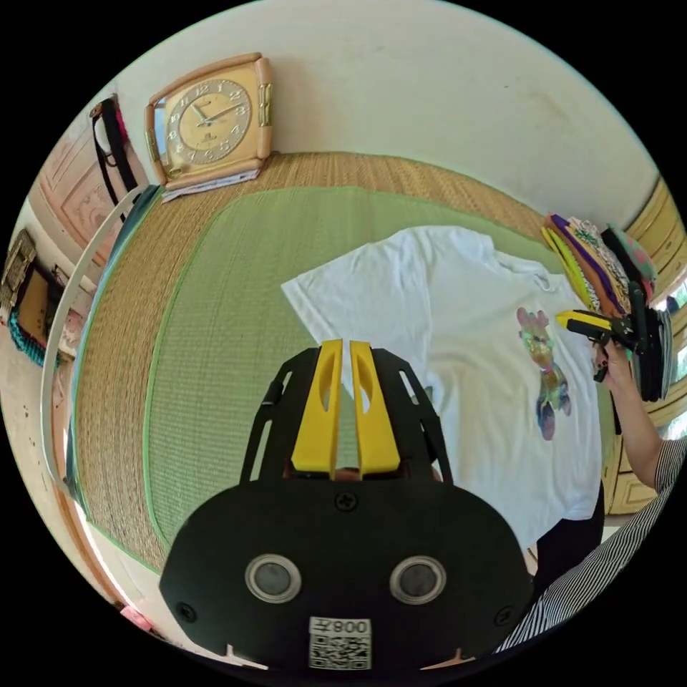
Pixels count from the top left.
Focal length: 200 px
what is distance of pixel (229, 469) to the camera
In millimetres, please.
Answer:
That's 156 millimetres.
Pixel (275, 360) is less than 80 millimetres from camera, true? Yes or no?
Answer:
No
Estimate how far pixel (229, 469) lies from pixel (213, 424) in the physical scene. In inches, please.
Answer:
Close to 2.0 inches.
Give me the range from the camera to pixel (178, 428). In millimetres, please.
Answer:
Pixel (178, 428) sits about 167 millimetres away.
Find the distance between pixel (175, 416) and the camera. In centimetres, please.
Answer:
It's about 17.2 centimetres away.
